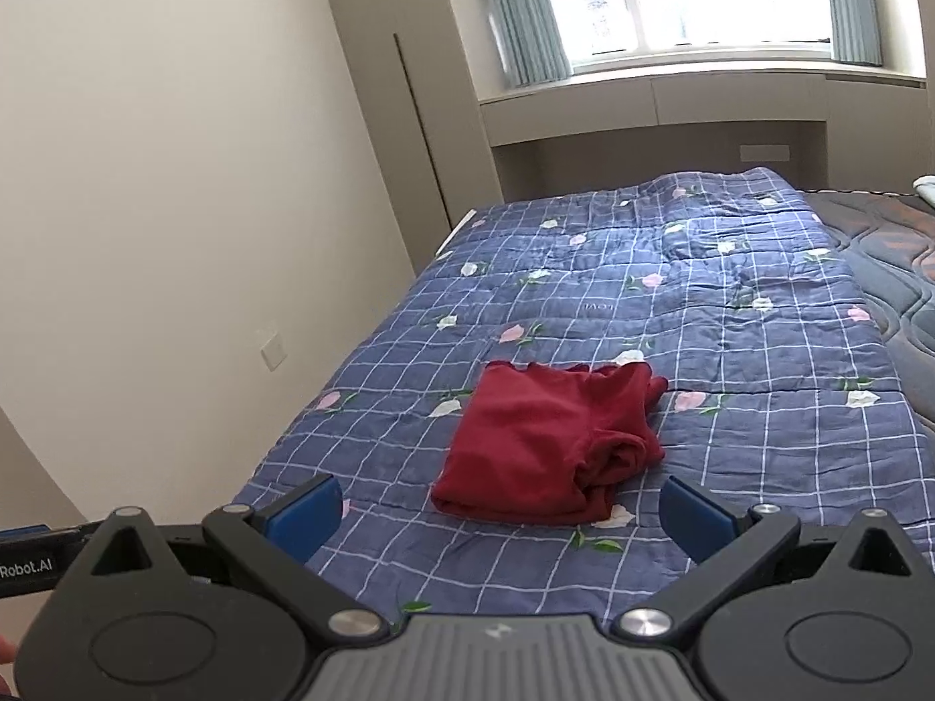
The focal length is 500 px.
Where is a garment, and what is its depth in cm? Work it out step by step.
Pixel: (546, 442)
Edge pixels: (452, 442), (659, 443)
Size in pixels = sqrt((659 - 452)**2 + (443 - 442)**2) = 207 px
Actual size ~ 25.1 cm
Distance from the camera = focal length * actual size / size in pixels = 500 * 25.1 / 207 = 60.6 cm
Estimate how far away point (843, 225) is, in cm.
102.5
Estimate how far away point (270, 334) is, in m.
1.634
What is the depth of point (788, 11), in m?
1.710
